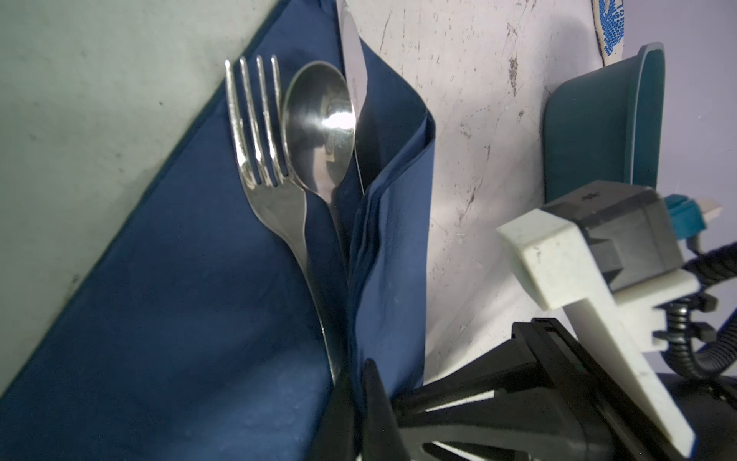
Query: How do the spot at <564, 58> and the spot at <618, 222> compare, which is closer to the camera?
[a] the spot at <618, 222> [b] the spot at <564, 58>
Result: a
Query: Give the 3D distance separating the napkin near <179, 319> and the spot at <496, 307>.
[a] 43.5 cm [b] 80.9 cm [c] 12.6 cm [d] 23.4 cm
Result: d
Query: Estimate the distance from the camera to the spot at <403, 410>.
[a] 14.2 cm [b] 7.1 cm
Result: a
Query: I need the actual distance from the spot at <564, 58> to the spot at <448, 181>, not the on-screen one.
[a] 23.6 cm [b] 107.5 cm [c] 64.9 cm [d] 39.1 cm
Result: a
